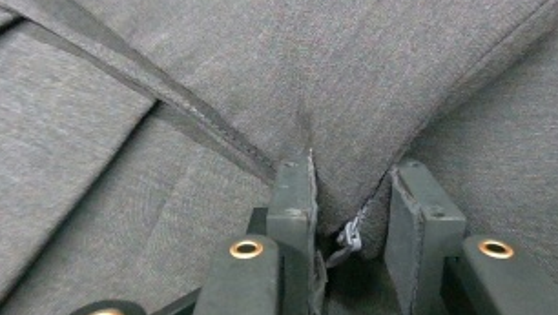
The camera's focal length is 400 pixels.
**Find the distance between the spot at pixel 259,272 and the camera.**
6.5 centimetres.

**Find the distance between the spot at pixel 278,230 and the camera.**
7.7 centimetres.

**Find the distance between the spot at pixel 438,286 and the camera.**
7.6 centimetres.

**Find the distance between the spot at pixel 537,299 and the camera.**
5.5 centimetres.

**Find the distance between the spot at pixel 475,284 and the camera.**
6.2 centimetres.

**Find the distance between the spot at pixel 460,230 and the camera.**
7.2 centimetres.

